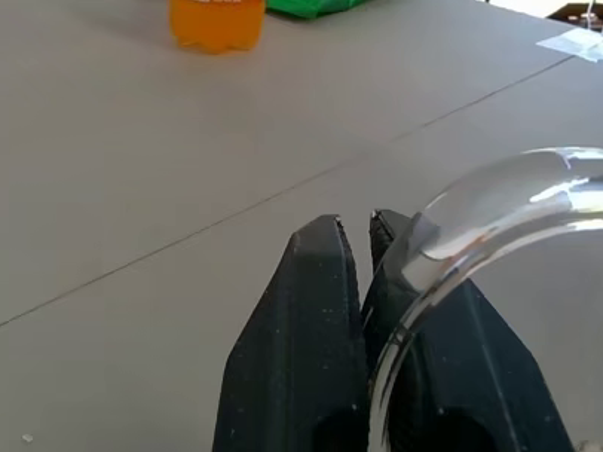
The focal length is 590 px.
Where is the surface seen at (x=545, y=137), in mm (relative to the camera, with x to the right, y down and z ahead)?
(137, -50, 326)

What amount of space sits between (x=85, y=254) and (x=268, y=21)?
12.70 inches

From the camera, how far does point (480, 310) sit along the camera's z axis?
0.237 feet

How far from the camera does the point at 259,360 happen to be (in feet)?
0.214

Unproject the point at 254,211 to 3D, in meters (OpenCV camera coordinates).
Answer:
(-0.018, -0.006, 0.227)

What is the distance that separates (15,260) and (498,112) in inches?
11.10

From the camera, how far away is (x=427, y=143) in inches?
11.79

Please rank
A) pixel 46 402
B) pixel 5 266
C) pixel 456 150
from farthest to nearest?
pixel 456 150 > pixel 5 266 > pixel 46 402

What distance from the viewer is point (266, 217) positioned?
0.225 metres

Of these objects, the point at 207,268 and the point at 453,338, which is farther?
the point at 207,268

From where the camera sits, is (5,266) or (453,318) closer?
(453,318)

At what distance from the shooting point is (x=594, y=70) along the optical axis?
0.468 m

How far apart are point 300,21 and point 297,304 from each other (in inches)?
17.47

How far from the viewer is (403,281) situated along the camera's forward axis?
0.076 m

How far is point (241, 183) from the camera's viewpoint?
0.245m

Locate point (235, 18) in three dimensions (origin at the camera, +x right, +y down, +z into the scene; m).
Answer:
(-0.042, -0.132, 0.364)

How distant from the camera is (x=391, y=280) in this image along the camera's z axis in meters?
0.077

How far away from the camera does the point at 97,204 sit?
0.719 ft

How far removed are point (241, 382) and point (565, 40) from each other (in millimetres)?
575

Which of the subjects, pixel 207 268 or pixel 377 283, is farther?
pixel 207 268

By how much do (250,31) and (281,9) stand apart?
0.112m

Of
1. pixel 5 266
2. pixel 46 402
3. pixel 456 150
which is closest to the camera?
pixel 46 402

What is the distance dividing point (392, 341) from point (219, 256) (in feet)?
0.444
